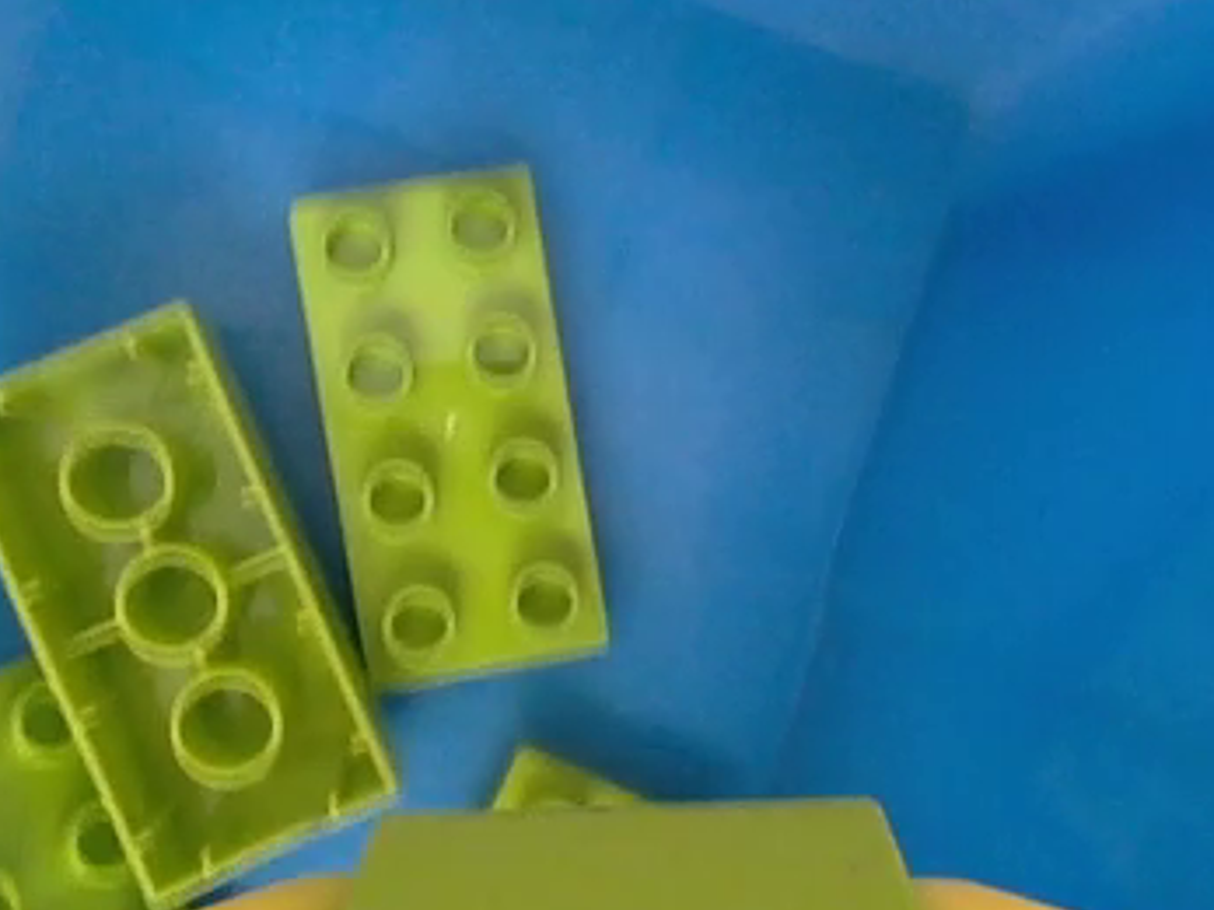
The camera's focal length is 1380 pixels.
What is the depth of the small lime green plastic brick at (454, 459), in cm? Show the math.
Actual size ≈ 6.2 cm
Opposite edges: (407, 185), (490, 667)
Apparent size = sqrt((490 - 407)^2 + (667 - 185)^2) = 489 px
Depth = focal length * actual size / apparent size = 1380 * 6.2 / 489 = 17.5 cm
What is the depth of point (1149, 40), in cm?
15.4
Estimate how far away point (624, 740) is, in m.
0.189
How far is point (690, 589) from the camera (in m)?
0.190
